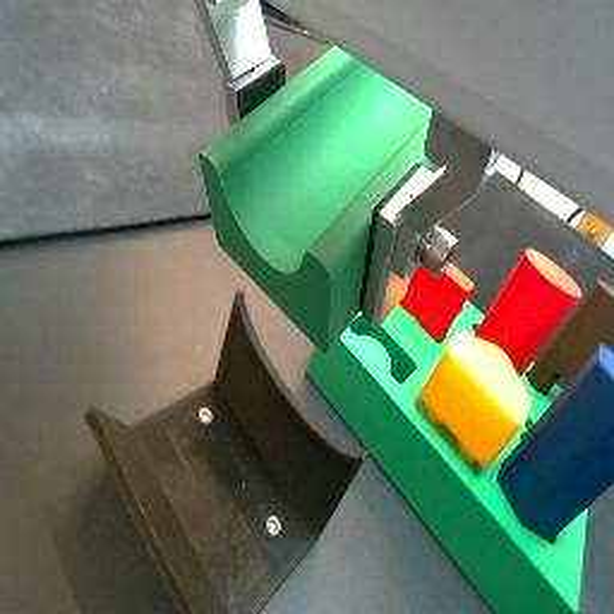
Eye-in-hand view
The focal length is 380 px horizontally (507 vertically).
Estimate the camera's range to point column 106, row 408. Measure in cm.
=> About 25.7 centimetres
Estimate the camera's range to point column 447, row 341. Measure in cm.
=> About 38.8 centimetres
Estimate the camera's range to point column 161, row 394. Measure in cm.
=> About 28.1 centimetres
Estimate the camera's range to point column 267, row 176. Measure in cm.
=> About 14.2 centimetres
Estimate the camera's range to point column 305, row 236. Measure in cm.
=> About 13.5 centimetres
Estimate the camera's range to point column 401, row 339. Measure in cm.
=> About 35.7 centimetres
